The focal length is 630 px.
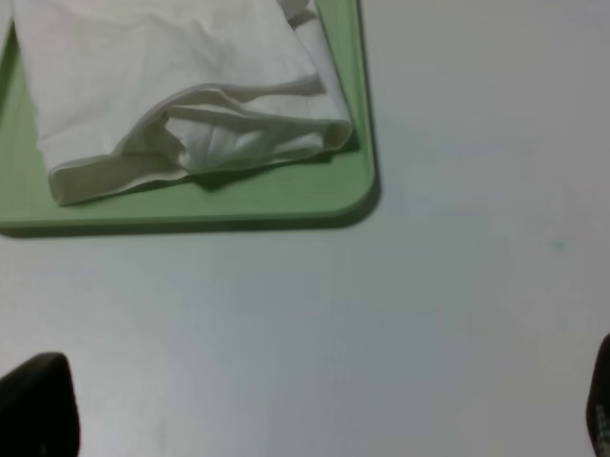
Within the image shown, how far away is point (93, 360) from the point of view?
344 millimetres

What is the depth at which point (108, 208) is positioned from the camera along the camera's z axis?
392 millimetres

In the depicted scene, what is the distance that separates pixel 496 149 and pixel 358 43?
0.125 meters

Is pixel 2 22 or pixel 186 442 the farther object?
pixel 2 22

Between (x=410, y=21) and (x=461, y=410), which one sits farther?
(x=410, y=21)

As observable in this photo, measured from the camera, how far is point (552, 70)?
44.2 cm

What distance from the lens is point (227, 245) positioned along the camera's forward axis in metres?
0.379

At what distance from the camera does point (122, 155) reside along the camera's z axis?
0.385 metres

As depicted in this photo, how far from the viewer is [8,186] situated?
40.0 cm

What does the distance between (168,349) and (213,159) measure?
0.122m

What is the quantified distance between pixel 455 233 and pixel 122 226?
0.660ft

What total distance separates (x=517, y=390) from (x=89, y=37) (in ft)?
1.123

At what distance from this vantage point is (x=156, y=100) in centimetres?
37.0

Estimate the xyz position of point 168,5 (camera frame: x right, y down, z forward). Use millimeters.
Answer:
(-92, -149, 431)

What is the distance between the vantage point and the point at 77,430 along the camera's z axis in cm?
12.5

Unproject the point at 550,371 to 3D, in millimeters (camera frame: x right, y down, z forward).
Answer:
(134, 78, 346)

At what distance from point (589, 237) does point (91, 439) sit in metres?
0.302

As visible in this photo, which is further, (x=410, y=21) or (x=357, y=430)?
(x=410, y=21)

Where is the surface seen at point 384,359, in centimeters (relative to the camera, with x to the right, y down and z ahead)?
(4.3, 7.1, 34.3)

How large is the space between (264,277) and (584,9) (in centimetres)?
31.7

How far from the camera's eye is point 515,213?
0.383 metres
